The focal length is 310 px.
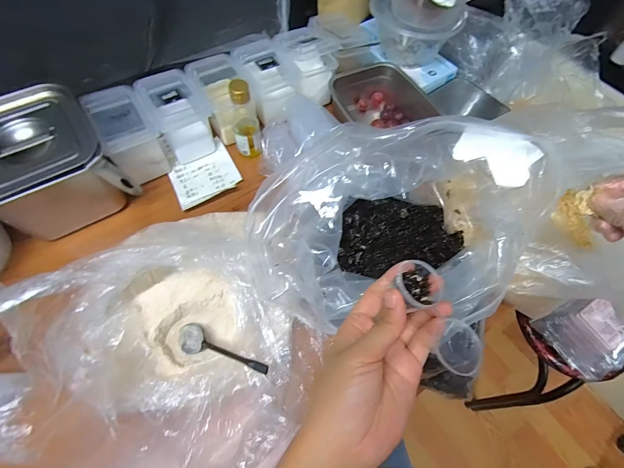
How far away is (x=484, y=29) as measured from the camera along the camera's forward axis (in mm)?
622

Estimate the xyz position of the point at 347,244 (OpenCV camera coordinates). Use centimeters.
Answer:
(4.3, 1.2, 38.5)

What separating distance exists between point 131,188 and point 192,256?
0.613ft

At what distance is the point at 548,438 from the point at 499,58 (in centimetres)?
124.4

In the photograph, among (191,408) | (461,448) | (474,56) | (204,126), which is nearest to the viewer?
(191,408)

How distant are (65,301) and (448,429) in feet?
4.015

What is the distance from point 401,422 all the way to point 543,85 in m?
0.642

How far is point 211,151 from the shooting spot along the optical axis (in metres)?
0.549

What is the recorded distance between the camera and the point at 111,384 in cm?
31.4

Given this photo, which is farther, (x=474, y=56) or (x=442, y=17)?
(x=474, y=56)

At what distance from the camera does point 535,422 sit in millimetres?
1109

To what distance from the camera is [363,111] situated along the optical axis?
62.6cm

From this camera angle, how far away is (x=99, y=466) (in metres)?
0.298

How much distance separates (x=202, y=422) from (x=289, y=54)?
0.572m

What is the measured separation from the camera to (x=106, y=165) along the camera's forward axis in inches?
16.27

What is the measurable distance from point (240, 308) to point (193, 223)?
0.153 m

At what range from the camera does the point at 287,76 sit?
57.6 centimetres

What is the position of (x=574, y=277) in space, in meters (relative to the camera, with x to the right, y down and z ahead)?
(0.289, 0.048, 0.345)

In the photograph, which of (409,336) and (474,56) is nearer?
(409,336)

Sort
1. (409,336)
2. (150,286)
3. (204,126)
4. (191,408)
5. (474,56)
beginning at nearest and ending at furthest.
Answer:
(409,336), (191,408), (150,286), (204,126), (474,56)

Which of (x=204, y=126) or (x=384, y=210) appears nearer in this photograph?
(x=384, y=210)

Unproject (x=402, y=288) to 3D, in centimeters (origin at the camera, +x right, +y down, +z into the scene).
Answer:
(6.8, 4.1, 23.6)

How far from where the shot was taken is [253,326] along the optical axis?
36.8 cm
